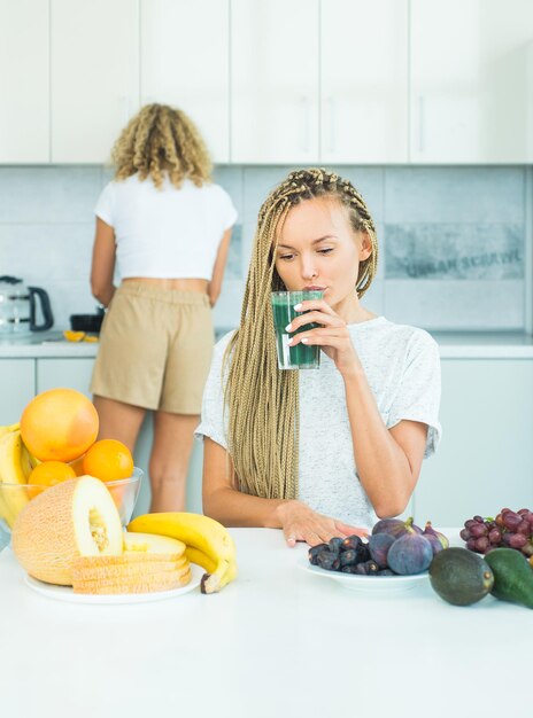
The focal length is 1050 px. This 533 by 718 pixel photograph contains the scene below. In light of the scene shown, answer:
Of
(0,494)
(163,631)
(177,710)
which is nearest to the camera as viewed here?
(177,710)

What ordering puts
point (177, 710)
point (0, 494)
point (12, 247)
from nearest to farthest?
1. point (177, 710)
2. point (0, 494)
3. point (12, 247)

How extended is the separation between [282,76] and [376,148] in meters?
0.39

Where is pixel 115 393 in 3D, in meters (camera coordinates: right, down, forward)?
(-0.44, 0.10, 3.11)

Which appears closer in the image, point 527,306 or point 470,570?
point 470,570

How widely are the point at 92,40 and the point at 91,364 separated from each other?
107 centimetres

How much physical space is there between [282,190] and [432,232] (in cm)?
218

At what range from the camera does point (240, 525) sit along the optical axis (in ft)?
5.47

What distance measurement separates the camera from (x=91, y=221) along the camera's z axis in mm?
3824

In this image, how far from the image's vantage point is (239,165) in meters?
3.81

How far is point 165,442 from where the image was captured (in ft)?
10.5

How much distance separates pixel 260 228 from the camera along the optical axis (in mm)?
1745

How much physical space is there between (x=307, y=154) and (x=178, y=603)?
2.53 meters

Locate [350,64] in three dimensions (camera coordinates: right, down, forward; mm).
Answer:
(277, -966, 3457)

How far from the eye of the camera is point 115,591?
3.76 feet

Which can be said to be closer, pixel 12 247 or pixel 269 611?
pixel 269 611

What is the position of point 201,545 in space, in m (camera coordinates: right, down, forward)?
(-0.08, 0.22, 1.22)

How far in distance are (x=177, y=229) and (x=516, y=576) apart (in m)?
2.13

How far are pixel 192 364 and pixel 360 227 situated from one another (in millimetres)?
1393

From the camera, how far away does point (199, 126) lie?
3.47 m

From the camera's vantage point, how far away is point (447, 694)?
2.93 ft

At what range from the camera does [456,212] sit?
383 cm
